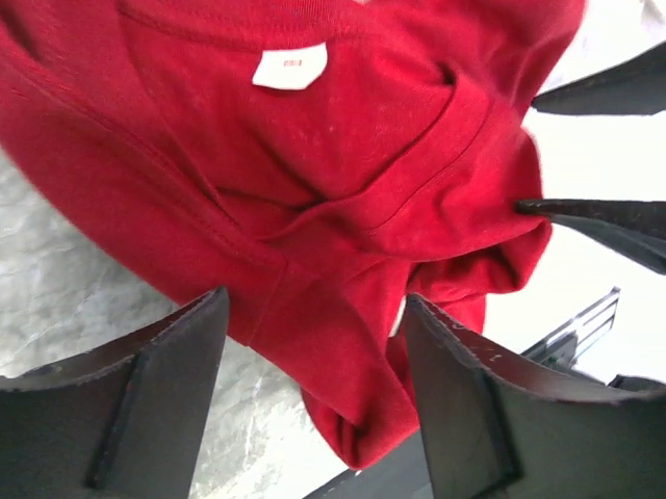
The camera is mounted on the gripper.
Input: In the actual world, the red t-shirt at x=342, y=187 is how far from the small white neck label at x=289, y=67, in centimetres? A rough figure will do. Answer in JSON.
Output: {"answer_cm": 5}
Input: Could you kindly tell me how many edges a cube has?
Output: A cube has twelve edges.
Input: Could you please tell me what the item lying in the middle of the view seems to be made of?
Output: It seems to be made of soft, woven or knitted fabric.
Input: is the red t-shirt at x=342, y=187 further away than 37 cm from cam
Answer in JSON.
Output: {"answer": false}
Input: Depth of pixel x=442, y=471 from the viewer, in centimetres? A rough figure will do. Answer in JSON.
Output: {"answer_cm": 10}
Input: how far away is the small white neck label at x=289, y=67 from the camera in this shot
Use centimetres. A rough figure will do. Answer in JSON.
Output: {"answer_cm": 15}
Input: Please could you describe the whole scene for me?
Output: A rumpled red garment with a small white tag lies across a pale surface. Dark gripper fingers reach in from the bottom of the view, and two more dark, pointed fingers come in from the right, apparently touching or holding the fabric. Some other dark equipment is partly visible towards the lower right.
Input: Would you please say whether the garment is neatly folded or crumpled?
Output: The garment is crumpled, with loose folds and wrinkles.
